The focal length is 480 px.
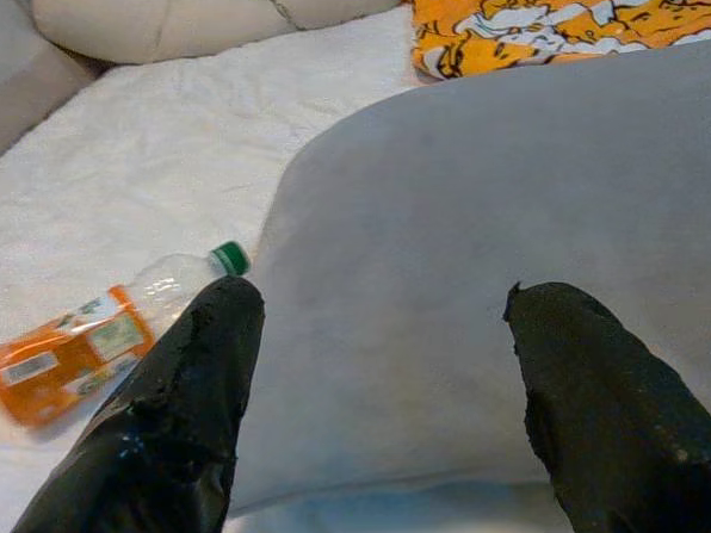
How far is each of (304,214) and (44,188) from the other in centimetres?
51.1

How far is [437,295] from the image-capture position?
0.169m

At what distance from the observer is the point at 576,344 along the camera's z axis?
0.248 ft

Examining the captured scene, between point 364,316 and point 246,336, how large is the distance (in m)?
0.090

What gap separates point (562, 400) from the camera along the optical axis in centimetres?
7.9

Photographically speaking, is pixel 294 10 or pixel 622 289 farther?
pixel 294 10

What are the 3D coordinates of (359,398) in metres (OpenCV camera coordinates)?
(0.001, 0.044, 0.161)

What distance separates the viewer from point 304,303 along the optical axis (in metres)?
0.189

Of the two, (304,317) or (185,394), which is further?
(304,317)

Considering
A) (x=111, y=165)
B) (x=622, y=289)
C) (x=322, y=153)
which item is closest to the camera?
(x=622, y=289)

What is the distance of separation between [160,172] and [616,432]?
58.3 cm

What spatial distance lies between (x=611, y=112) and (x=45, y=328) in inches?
12.75

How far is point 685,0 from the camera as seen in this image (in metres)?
0.674

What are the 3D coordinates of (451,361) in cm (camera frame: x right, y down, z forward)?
(3.1, 3.1, 15.7)

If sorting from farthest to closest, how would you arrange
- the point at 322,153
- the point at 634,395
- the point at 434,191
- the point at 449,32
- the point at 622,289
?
the point at 449,32, the point at 322,153, the point at 434,191, the point at 622,289, the point at 634,395

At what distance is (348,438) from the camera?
0.158 metres

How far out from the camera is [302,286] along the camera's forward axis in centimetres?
19.4

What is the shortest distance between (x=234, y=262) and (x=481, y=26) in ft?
1.983

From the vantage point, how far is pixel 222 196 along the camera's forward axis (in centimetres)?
49.6

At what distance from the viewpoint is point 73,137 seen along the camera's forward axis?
0.721m

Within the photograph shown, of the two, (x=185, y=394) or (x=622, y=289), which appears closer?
(x=185, y=394)

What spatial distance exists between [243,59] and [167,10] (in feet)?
0.741

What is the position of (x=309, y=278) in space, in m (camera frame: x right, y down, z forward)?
(-0.019, 0.005, 0.195)
